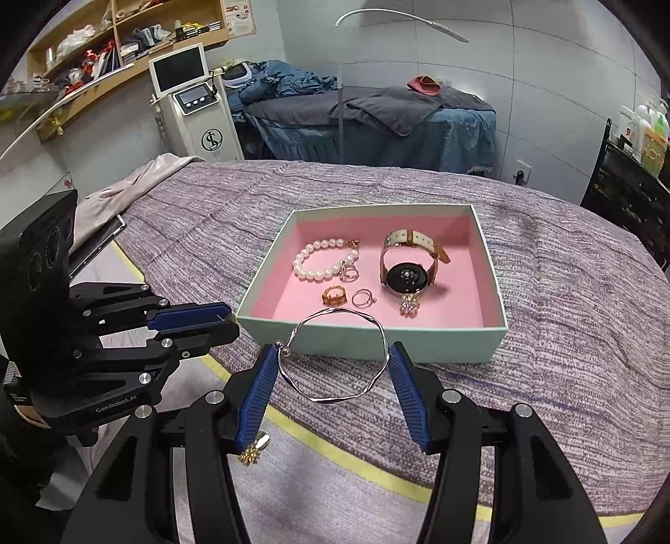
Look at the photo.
Q1. Can you tell how far the sparkly brooch at (409, 305) is from the camera?
(A) 308 millimeters
(B) 217 millimeters
(C) 153 millimeters
A1. (B)

Q2. The watch at (408, 278) and the massage bed at (377, 121): distance?
(A) 349 millimeters
(B) 708 millimeters
A2. (B)

Q3. nearer the camera? the mint box at (440, 342) or the watch at (408, 278)
(A) the watch
(B) the mint box
A3. (B)

Q4. Tell me the distance from the camera to the surface at (424, 310).
(A) 215 millimeters
(B) 45 millimeters
(C) 21 millimeters
(D) 99 millimeters
A4. (A)

Q5. Depth-wise, the surface at (354, 82) or the white machine at (196, 104): which comes first?
(A) the white machine at (196, 104)
(B) the surface at (354, 82)
A5. (A)

